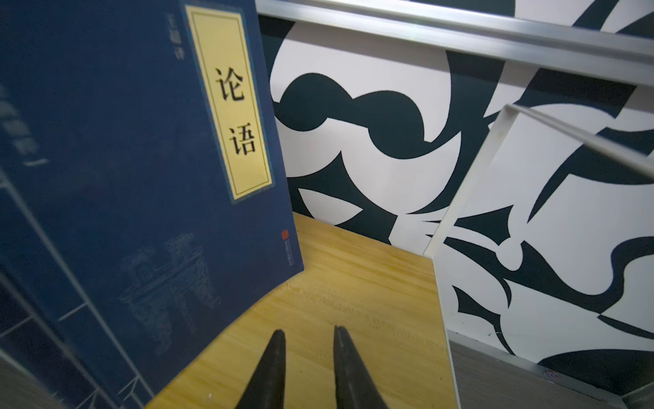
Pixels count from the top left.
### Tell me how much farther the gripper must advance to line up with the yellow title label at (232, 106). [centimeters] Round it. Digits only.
9

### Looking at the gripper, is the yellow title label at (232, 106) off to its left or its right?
left

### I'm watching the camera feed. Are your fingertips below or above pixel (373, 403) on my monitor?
above

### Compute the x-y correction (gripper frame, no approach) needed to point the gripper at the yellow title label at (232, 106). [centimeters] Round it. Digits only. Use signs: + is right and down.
-5, -8

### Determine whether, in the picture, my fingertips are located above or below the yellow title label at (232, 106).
below

